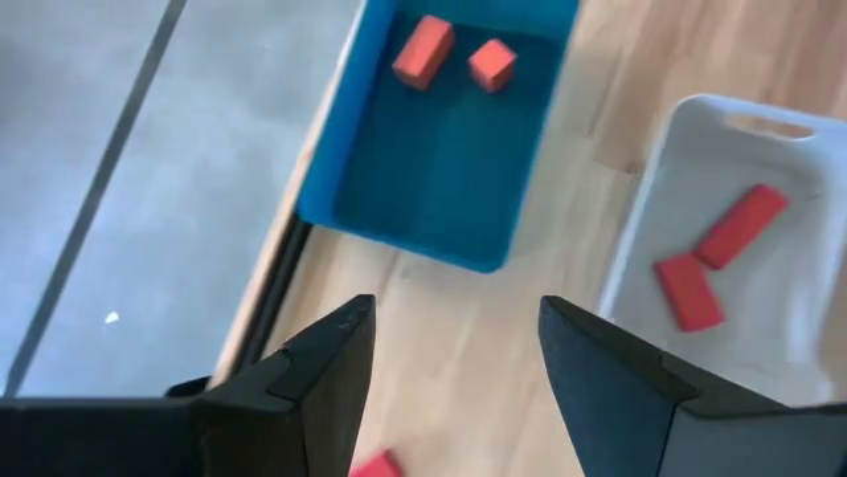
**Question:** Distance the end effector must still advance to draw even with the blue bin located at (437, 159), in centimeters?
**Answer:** 32.4 cm.

